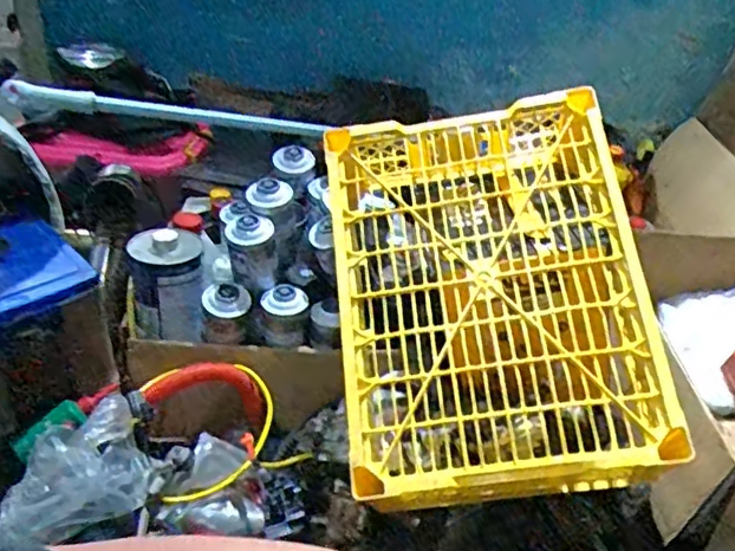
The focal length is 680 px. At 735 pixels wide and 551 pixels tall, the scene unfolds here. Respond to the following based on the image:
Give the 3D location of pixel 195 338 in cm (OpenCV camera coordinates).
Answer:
(-23.1, 8.5, 92.1)

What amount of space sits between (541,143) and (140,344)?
1.879 feet

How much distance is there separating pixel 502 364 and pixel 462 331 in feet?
0.169

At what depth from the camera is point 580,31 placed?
1304mm

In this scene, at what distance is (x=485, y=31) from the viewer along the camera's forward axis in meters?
1.214

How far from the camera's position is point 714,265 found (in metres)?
1.036

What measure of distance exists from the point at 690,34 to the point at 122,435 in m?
1.278

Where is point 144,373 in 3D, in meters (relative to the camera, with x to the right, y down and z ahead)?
(-0.297, 0.130, 0.916)

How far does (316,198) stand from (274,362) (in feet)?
0.767

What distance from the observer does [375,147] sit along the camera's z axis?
0.785 meters

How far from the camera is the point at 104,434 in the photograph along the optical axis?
73.4cm

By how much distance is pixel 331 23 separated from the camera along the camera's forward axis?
973 millimetres

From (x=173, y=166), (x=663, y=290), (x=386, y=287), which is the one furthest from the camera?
(x=173, y=166)

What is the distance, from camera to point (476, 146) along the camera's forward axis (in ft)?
2.583

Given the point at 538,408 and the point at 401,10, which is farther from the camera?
the point at 401,10

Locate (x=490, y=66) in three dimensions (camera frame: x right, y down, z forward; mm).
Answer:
(234, -394, 1295)

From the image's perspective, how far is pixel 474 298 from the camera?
69.5cm

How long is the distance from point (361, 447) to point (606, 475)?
0.262 m

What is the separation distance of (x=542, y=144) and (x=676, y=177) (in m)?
0.697

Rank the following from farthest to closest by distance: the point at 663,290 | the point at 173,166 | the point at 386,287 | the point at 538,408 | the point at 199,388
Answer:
the point at 173,166 > the point at 663,290 > the point at 199,388 > the point at 386,287 > the point at 538,408

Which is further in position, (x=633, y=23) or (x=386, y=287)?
(x=633, y=23)

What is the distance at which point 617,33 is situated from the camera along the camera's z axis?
4.355 ft

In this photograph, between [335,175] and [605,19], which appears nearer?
[335,175]
